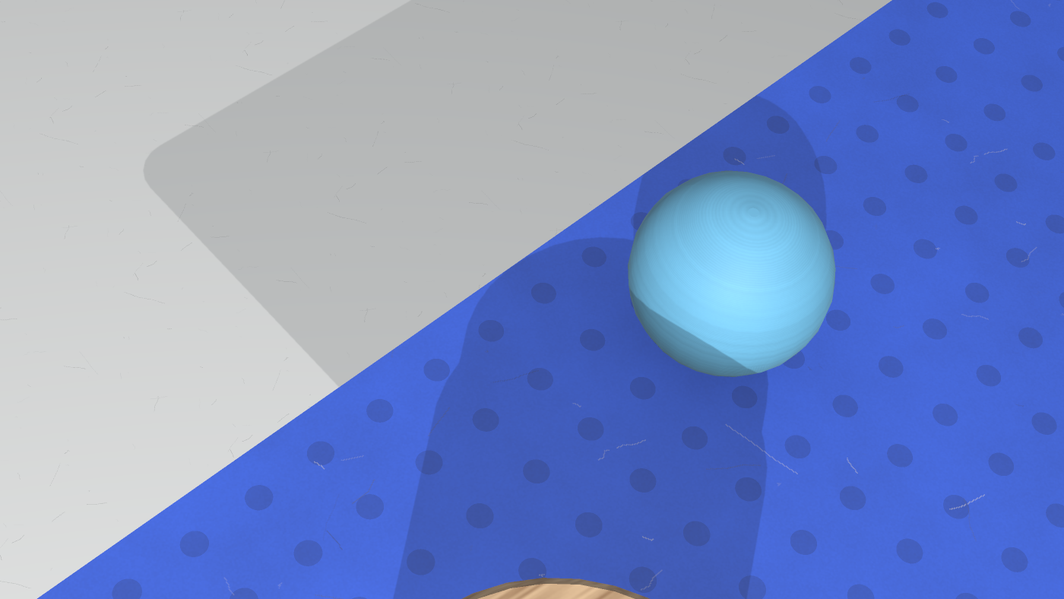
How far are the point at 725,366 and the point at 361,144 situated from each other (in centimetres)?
96.1

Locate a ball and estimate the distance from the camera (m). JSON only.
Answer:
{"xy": [731, 274], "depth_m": 0.415}

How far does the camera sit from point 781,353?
1.411 feet

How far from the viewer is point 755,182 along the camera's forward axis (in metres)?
0.43

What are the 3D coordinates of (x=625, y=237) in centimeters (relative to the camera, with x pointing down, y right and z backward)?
(-1.9, 2.8, -48.2)

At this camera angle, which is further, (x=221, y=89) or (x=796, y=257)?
(x=221, y=89)

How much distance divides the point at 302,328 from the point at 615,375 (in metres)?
0.82

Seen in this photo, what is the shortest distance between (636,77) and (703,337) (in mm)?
1034

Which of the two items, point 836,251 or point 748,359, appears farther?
point 836,251

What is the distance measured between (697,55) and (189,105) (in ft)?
1.49

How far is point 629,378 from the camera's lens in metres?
0.46

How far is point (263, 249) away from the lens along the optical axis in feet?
4.23

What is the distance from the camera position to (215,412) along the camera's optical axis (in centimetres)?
120.5

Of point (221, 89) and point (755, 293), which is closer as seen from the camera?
point (755, 293)

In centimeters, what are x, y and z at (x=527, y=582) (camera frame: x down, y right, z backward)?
(5.1, -0.1, -29.0)

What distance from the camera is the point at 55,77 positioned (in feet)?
4.47

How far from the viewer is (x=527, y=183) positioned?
1.36m

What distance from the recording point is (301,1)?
144.2 cm
